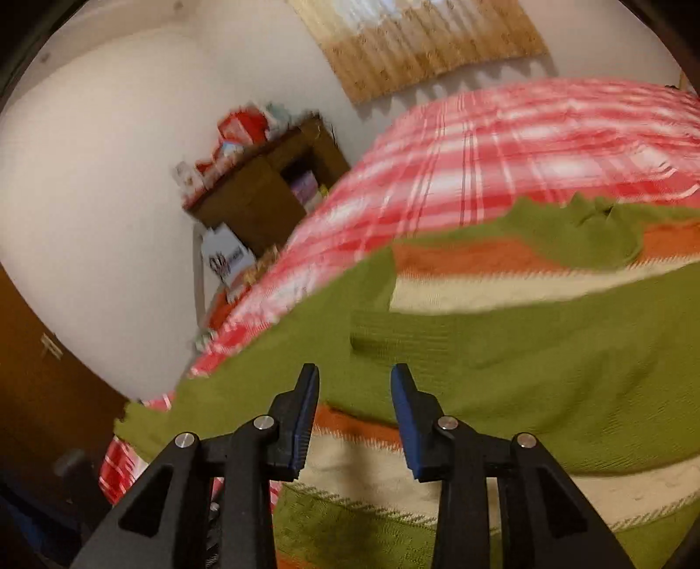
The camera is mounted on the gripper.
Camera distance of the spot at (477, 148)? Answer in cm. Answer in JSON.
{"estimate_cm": 34.7}

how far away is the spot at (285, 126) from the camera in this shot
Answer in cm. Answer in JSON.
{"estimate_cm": 162.3}

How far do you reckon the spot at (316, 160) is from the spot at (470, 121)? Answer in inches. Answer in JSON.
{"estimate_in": 60.2}

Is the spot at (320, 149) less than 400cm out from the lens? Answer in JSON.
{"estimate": true}

